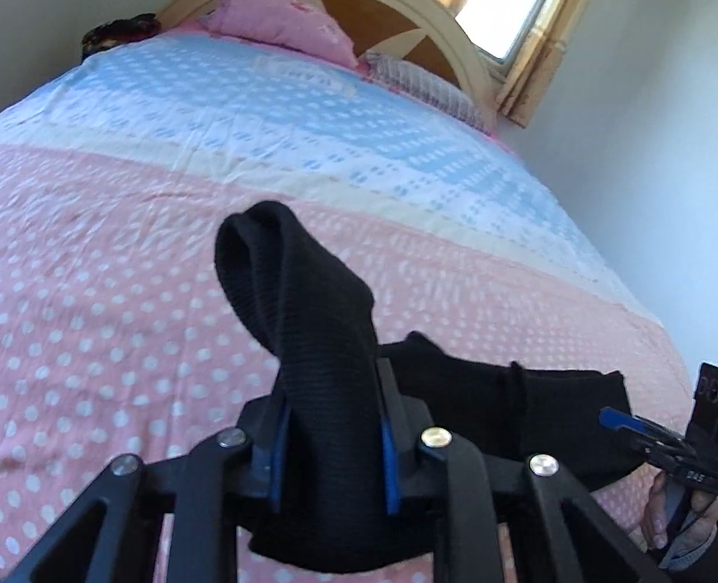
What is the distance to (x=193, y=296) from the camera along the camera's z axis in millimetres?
260

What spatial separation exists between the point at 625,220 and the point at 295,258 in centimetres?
213.8

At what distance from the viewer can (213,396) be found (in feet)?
0.71

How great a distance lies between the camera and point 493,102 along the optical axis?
1.78m

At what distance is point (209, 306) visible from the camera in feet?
0.86

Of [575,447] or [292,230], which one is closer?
[292,230]

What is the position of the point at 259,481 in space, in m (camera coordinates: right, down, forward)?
(-0.020, 0.039, 0.064)

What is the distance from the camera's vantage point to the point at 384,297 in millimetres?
364

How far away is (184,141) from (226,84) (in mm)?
331

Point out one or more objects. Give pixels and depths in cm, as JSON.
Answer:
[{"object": "bed", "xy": [111, 231], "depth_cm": 26.1}]

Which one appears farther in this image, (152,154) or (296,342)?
(152,154)

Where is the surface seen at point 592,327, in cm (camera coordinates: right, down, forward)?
(41.2, 6.6, 53.3)

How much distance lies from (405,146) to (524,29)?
1.68 meters

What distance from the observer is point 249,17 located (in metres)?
1.00

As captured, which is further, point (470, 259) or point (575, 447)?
point (470, 259)

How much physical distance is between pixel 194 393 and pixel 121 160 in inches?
11.76

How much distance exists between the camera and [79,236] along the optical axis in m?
0.24

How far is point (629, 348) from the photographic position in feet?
1.81
